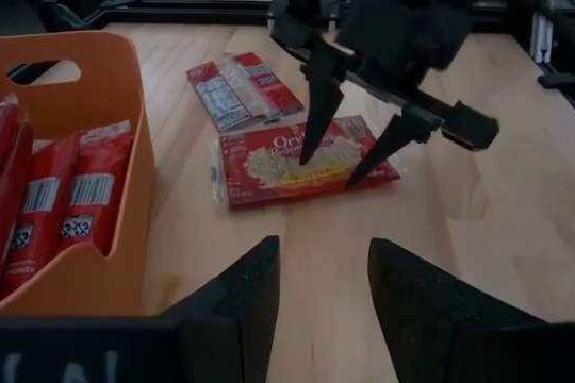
fingertips to the basket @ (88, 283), forward component along the gripper's pointing direction only?
1) 4.9 cm 2) 8.5 cm
1
The red popcorn bag @ (261, 177): nearer than 30 cm to the end effector's fingertips?
1) Yes 2) No
1
The basket is on the left or the right of the end effector?
1) left 2) right
1
